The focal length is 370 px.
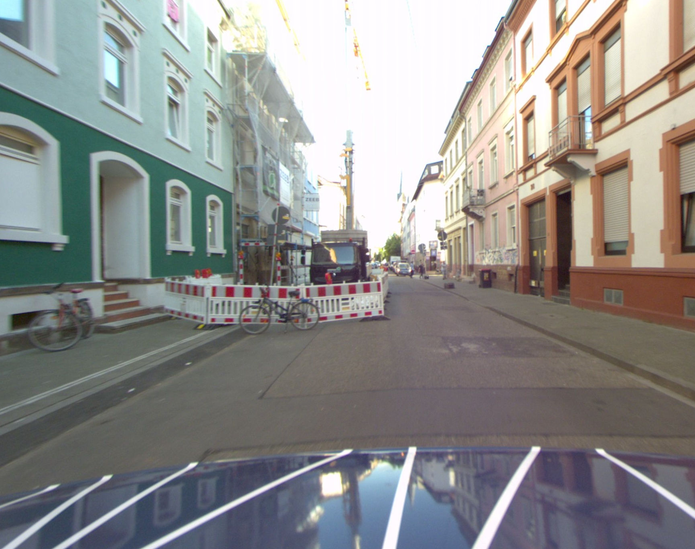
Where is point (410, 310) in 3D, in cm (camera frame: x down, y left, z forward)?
(124, -234, 1264)

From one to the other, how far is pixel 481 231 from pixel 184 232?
51.5 ft

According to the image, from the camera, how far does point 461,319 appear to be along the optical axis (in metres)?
10.2

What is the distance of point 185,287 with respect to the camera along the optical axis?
12.1 meters

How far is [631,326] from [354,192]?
21.0 m

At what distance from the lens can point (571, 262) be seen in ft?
33.4

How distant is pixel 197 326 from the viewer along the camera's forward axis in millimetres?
9441

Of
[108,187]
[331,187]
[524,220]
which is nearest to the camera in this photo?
[108,187]

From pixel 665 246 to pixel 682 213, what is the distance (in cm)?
72

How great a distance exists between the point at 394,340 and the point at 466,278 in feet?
59.0

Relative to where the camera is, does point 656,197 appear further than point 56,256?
No

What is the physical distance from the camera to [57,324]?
7316 mm

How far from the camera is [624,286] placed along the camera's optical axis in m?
7.71

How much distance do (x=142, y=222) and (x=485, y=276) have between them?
49.0ft

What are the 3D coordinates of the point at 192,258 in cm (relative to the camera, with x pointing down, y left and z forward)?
(-53, 470, 1273)

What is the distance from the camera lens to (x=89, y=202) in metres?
8.68

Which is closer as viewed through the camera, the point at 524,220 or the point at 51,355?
the point at 51,355

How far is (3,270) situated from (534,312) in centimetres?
1160

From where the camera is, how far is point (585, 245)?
9460mm

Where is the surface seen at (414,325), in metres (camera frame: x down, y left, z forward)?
(1.34, -1.86, 9.54)

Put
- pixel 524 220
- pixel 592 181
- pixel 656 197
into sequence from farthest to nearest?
pixel 524 220, pixel 592 181, pixel 656 197

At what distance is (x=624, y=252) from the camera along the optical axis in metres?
8.22

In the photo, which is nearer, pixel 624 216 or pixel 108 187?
pixel 624 216
